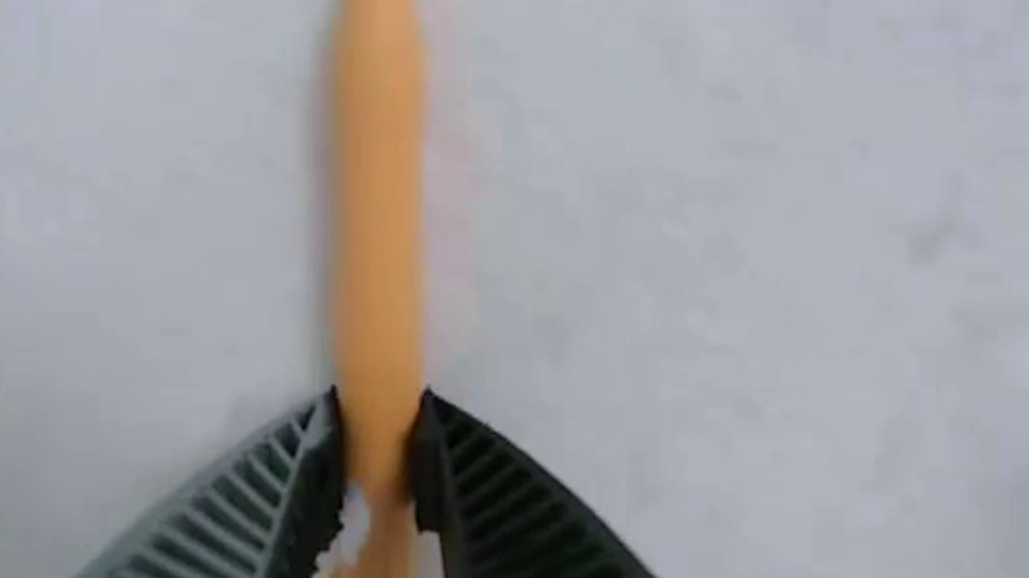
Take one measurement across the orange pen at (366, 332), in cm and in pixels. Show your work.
Physical size ≈ 1.3 cm
Edges: (335, 332), (422, 332)
Apparent size = 422 - 335 = 87 px
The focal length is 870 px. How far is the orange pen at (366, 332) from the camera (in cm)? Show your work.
Depth = focal length × physical size / apparent size = 870 × 1.3 / 87 = 13.0 cm
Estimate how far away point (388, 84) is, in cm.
12.6
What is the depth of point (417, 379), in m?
0.13
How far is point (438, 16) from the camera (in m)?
0.12
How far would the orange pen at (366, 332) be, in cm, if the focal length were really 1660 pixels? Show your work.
Depth = focal length × physical size / apparent size = 1660 × 1.3 / 87 = 24.8 cm
